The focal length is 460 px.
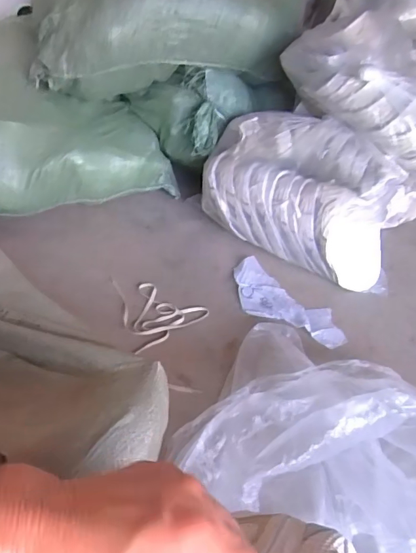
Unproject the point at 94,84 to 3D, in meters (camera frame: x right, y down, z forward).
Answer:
(-0.285, -0.484, 1.146)

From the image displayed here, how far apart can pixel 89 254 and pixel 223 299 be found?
36.5cm

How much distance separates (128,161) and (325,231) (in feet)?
1.764

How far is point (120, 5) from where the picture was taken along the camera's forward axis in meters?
1.070

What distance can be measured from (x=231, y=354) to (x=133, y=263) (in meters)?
0.359

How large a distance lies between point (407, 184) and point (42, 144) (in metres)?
0.887

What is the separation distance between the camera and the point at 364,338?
0.906m

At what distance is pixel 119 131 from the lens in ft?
3.898

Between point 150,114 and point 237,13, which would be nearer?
point 237,13

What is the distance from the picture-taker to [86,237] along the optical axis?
117.3 centimetres

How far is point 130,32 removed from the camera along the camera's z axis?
1.045m

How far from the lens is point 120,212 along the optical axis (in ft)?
4.106

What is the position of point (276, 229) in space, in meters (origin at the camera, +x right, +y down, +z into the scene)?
(0.152, -0.105, 1.015)

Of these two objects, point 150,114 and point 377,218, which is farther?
point 150,114

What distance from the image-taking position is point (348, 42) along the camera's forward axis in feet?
3.124

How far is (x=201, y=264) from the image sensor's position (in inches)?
42.61

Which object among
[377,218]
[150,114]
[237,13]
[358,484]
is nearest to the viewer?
[358,484]

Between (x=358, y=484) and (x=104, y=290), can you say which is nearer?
(x=358, y=484)

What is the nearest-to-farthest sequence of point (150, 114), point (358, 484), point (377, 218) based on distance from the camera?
point (358, 484) → point (377, 218) → point (150, 114)

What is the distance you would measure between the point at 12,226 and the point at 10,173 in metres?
0.158

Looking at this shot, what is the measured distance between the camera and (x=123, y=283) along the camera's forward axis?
3.385 ft

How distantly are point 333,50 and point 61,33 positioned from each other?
0.634 meters

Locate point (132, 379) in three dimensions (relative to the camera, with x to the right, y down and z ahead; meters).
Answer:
(-0.099, 0.134, 0.596)
